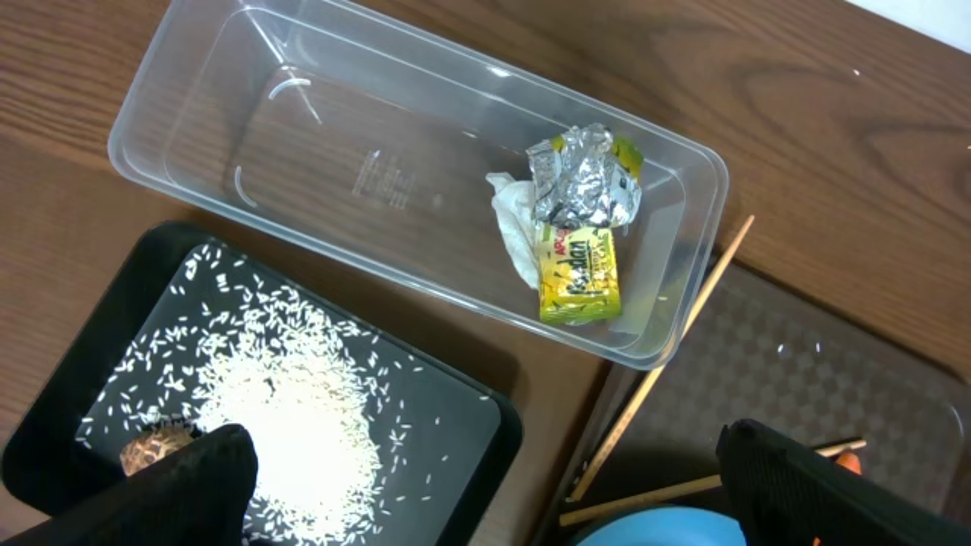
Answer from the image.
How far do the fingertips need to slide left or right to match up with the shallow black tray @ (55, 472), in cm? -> 27.7 centimetres to the left.
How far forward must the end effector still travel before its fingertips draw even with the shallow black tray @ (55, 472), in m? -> 0.153 metres.
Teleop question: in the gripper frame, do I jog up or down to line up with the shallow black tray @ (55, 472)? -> Down.
